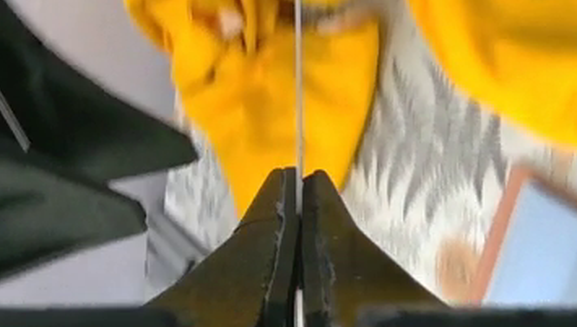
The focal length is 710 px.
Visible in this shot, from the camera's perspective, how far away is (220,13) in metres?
0.525

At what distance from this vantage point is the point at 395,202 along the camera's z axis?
0.450 metres

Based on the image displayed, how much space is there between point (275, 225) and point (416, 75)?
0.334m

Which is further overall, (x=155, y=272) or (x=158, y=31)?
(x=155, y=272)

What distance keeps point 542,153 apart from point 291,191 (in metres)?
0.252

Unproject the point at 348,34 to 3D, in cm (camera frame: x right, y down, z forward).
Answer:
(3.9, -8.4, 45.2)

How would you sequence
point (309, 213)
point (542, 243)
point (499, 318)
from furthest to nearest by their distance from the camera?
point (542, 243) → point (309, 213) → point (499, 318)

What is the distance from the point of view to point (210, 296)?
3.30 inches

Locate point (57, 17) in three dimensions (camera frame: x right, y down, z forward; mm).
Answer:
(-245, -156, 742)

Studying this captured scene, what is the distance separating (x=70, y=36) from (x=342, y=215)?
700mm

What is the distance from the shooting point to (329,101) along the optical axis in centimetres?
48.2

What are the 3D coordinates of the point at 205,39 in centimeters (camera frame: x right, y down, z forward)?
(-6.5, -9.7, 54.6)

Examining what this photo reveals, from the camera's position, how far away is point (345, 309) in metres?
0.079

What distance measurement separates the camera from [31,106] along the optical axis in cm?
27.5

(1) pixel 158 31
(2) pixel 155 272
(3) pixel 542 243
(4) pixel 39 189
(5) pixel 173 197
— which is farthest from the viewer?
(2) pixel 155 272

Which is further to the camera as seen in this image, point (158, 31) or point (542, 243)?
point (158, 31)

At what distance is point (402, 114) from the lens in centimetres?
44.2

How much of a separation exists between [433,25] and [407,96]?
0.071m

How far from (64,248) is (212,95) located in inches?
14.24

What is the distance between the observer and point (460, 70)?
0.351 m

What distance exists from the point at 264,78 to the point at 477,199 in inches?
8.92

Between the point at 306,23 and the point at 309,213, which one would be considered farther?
the point at 306,23

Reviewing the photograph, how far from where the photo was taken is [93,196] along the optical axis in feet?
0.771
